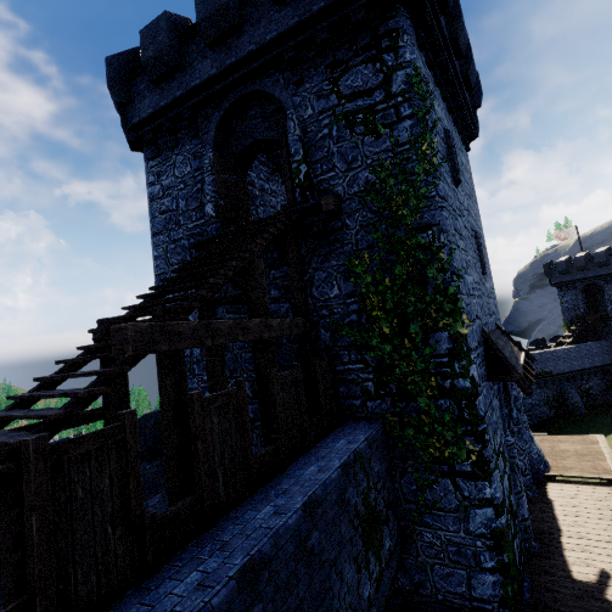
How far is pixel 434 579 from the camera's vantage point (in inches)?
351

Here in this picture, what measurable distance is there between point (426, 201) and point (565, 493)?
37.4ft

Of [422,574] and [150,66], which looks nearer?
[422,574]

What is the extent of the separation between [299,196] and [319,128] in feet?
6.21

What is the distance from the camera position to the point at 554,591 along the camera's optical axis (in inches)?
362

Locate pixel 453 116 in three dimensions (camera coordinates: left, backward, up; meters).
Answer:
(-5.32, -13.96, 6.93)

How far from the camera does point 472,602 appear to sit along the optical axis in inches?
336

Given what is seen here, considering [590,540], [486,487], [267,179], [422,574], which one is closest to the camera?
[486,487]

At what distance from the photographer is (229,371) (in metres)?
11.8

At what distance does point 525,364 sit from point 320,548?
9918 mm

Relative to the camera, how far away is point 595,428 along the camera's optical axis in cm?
3779

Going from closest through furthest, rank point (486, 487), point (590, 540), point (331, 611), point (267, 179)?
point (331, 611) < point (486, 487) < point (590, 540) < point (267, 179)

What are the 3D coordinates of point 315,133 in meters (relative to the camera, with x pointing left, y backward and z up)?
(-0.25, -10.23, 4.67)

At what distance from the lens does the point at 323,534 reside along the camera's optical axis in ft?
19.0

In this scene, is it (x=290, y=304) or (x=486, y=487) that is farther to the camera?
(x=290, y=304)

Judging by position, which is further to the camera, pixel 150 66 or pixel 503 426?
pixel 150 66

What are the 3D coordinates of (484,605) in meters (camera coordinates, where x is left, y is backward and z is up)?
(-3.62, -8.43, -6.06)

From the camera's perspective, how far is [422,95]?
890 cm

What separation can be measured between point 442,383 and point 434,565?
3.93 meters

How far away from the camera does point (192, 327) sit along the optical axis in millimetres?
5485

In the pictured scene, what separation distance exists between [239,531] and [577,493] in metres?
13.4

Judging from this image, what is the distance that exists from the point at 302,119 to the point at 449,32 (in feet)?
21.7

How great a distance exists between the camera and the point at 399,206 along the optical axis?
9062 mm
